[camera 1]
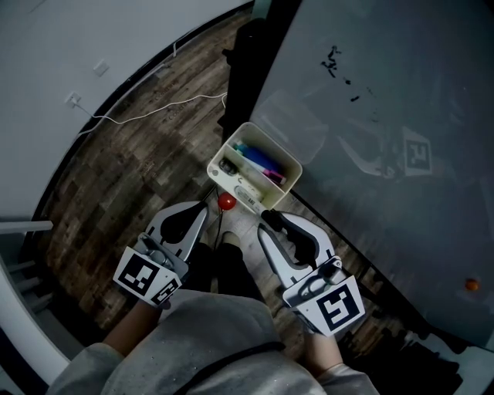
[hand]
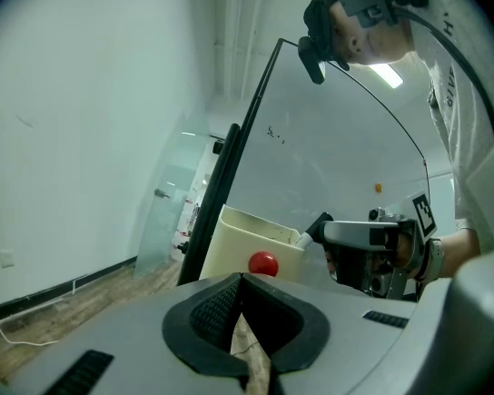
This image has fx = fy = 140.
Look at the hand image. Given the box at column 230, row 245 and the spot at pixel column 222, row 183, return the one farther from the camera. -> The spot at pixel column 222, row 183.
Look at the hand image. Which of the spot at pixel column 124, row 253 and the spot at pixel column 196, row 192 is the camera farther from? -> The spot at pixel column 196, row 192.
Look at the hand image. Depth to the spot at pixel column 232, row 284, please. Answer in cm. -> Approximately 9 cm.
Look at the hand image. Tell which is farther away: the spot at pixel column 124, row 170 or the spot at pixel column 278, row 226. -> The spot at pixel column 124, row 170.
